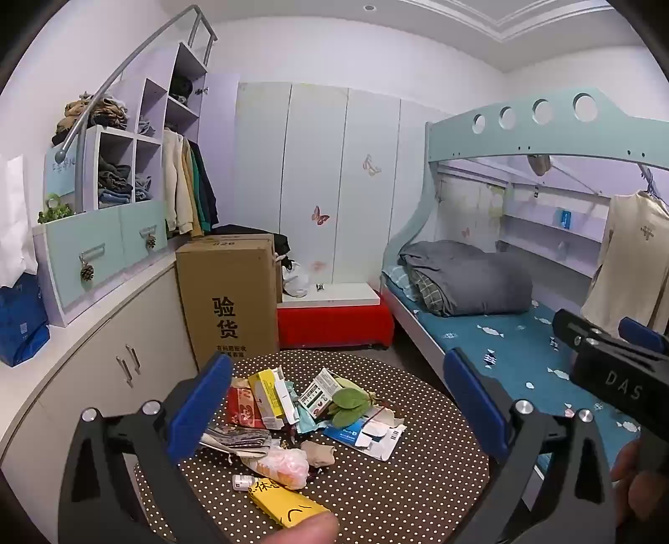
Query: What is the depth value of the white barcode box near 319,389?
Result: 15.4 in.
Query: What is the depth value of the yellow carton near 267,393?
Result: 13.7 in.
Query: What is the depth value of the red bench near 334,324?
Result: 64.6 in.
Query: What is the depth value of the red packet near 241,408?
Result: 14.7 in.
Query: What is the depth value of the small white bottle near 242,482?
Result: 9.8 in.
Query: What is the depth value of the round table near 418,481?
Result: 11.0 in.
